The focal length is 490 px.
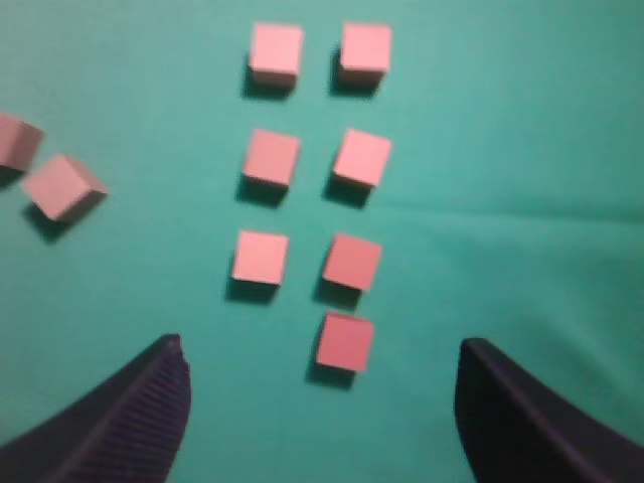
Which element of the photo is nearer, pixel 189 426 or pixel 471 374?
pixel 471 374

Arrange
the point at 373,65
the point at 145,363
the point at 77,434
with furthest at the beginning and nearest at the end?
1. the point at 373,65
2. the point at 145,363
3. the point at 77,434

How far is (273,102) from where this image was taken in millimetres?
351

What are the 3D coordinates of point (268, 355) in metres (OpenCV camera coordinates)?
(-0.038, 0.090, 0.335)

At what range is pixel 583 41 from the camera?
1.229 ft

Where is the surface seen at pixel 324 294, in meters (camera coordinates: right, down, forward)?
(0.000, 0.049, 0.340)

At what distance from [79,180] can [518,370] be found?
290mm

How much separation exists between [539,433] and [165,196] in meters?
0.30

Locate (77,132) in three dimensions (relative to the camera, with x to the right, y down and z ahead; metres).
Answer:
(-0.169, -0.063, 0.342)

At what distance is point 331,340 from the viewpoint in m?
0.31

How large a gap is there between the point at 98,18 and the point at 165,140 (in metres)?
0.10

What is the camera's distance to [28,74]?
34.3 centimetres

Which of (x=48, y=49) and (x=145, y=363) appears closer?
(x=145, y=363)

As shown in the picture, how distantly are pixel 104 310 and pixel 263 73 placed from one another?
0.19m

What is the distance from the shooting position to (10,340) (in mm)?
329

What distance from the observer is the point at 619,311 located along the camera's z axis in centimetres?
35.8

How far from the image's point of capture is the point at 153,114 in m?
0.35

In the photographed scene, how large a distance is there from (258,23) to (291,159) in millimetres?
113

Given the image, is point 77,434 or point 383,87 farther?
point 383,87

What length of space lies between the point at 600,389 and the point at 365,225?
203 millimetres

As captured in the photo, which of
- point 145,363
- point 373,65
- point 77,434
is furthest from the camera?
point 373,65

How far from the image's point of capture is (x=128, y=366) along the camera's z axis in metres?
0.10

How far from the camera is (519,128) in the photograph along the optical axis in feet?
1.20
